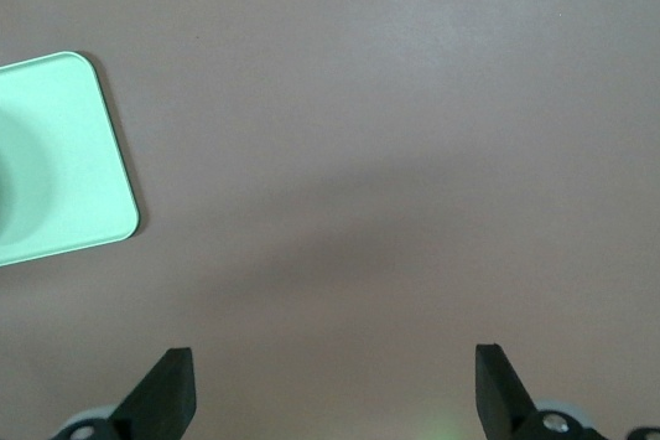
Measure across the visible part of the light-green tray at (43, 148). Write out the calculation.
Physical size ≈ 27.0 cm
Opposite edges: (15, 64), (55, 253)
Size in pixels = √((55 − 15)² + (253 − 64)²) = 193 px
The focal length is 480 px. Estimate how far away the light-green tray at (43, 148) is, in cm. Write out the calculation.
Distance from the camera = focal length × physical size ÷ size in pixels = 480 × 27.0 ÷ 193 = 67.2 cm
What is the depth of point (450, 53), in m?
0.615
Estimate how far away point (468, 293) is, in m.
0.673
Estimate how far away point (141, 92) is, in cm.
64.5
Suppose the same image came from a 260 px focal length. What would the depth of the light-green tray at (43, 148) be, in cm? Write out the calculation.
Distance from the camera = focal length × physical size ÷ size in pixels = 260 × 27.0 ÷ 193 = 36.4 cm
